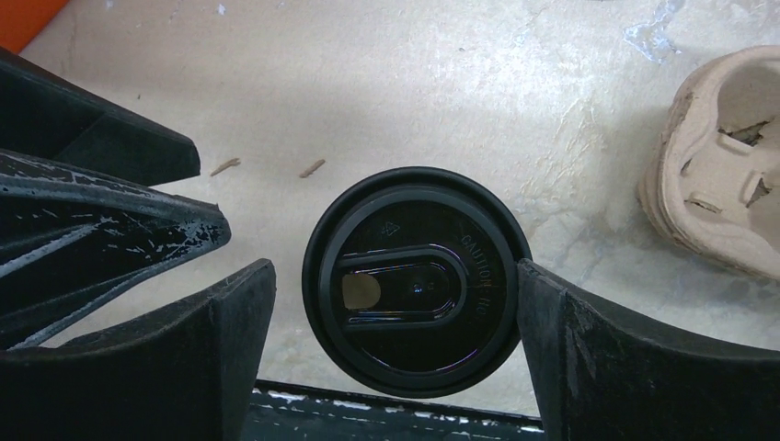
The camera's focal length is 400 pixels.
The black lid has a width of 7.7 cm.
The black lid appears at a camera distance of 14.2 cm.
